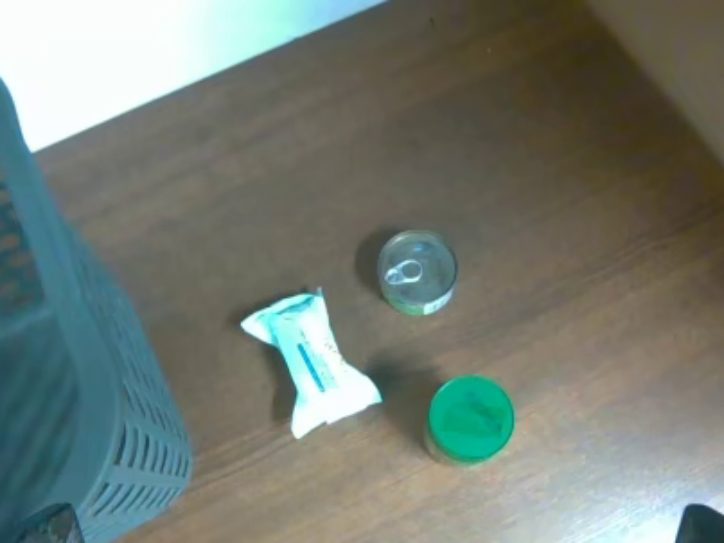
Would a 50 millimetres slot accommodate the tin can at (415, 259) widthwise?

Nope

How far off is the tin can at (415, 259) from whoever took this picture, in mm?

Roughly 548 millimetres

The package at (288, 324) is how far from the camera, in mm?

Roughly 523 millimetres

